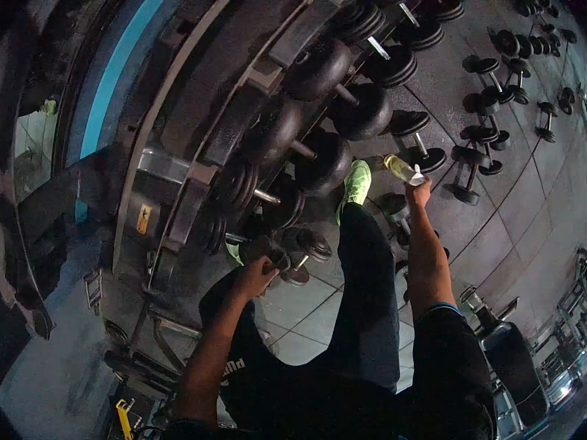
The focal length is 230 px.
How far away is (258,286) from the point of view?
540 millimetres

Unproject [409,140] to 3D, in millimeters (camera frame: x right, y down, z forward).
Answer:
(502, -345, 848)

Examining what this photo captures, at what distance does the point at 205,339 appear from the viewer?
0.378 metres

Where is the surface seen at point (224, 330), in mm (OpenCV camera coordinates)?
(-138, 220, 398)

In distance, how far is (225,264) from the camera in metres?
1.107

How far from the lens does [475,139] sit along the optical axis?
0.802 m

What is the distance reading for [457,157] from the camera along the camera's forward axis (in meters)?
0.861

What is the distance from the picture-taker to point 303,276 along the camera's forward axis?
1035 millimetres

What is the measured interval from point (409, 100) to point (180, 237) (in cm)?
97.2

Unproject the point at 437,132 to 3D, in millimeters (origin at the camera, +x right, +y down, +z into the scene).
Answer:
(650, -403, 824)

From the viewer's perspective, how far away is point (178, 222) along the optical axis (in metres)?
0.435

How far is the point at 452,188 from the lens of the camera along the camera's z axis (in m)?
0.934

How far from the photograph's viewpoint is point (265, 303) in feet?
4.278
